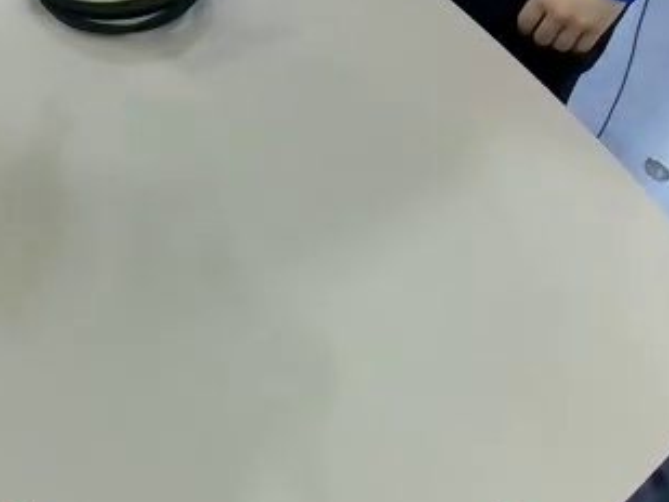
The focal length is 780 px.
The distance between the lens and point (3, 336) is 38.3cm.
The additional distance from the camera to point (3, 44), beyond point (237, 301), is 7.2cm.
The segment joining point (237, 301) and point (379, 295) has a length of 8.4cm.
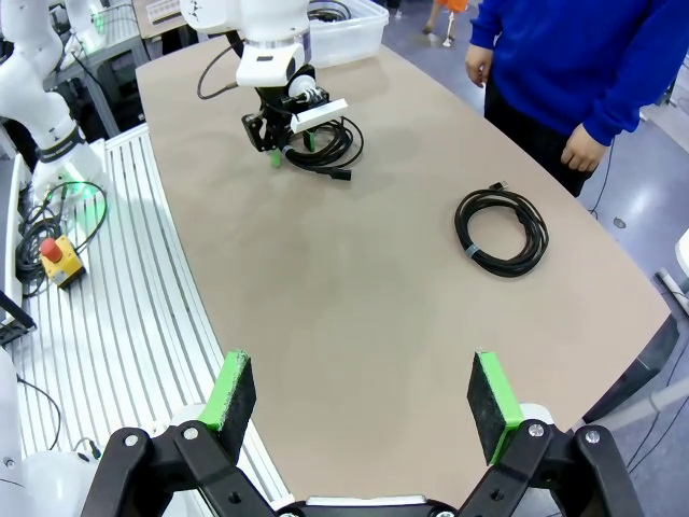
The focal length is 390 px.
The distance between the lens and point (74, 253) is 65.7cm.
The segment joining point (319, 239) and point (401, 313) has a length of 15.5cm.
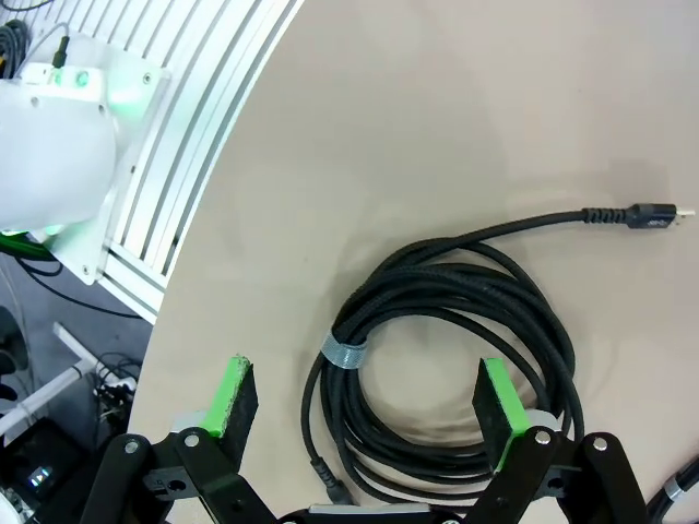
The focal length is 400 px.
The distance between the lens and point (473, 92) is 14.5cm.
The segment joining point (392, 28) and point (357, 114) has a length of 4.1cm.
